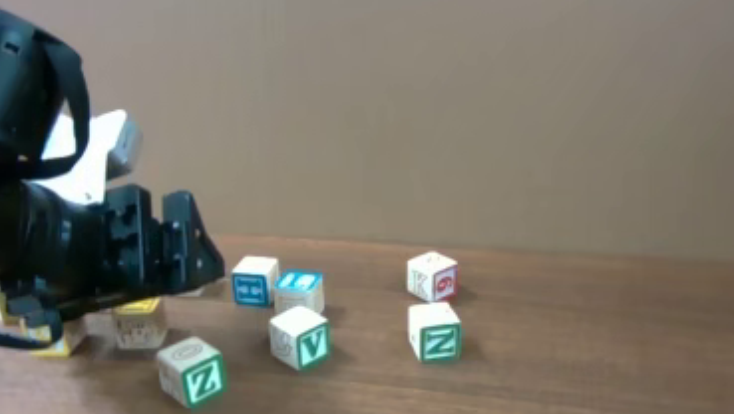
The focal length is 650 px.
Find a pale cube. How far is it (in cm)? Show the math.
Location: (297, 329)
Endpoints: (299, 307), (299, 369)
Apparent span = 369 - 307 = 62 px
True span ≈ 4.3 cm
Distance = focal length * true span / apparent span = 650 * 4.3 / 62 = 45.1 cm
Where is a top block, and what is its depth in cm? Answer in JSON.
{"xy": [428, 269], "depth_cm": 52.7}
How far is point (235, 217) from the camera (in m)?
0.661
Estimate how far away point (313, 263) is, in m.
0.605
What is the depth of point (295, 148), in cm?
61.9
